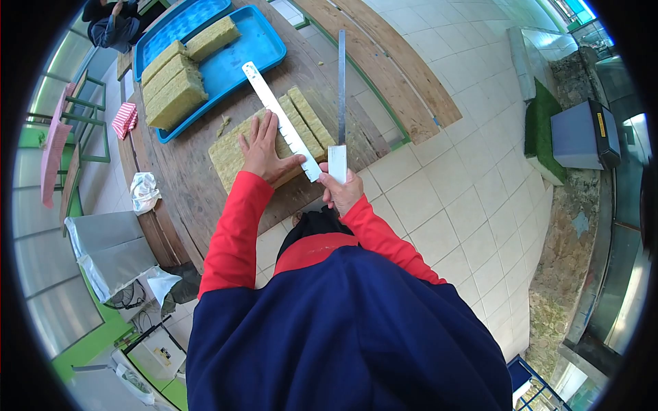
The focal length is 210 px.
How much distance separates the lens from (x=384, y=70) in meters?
0.714

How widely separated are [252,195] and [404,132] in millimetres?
671

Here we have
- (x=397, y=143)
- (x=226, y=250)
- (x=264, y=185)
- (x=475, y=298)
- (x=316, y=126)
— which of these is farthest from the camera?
(x=475, y=298)

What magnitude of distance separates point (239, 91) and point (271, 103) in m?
0.148

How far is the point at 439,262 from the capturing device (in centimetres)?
123.7

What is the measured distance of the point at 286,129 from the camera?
37.7cm

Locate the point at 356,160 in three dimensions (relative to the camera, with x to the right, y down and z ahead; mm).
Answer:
(47, -106, 460)

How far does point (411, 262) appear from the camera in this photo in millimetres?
344

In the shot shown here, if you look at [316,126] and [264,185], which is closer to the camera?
[264,185]

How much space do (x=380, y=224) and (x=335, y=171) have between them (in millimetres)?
124

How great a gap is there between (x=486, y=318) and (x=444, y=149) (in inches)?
59.59

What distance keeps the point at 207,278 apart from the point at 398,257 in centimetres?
31.4

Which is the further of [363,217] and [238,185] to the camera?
[363,217]

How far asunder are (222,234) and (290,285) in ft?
0.435

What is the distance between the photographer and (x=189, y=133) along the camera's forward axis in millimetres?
438

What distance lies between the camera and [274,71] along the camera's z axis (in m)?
0.430

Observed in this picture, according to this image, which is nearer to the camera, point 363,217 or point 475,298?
point 363,217

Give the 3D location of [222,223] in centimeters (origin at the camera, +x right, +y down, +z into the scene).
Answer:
(-17.5, 2.4, 29.4)

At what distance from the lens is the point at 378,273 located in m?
0.279

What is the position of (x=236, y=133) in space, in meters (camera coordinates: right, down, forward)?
(-0.201, -0.153, 0.375)

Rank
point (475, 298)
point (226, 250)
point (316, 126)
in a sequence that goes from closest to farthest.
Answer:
1. point (226, 250)
2. point (316, 126)
3. point (475, 298)

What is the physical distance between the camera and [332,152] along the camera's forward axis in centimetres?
37.2

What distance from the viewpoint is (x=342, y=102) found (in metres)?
0.350
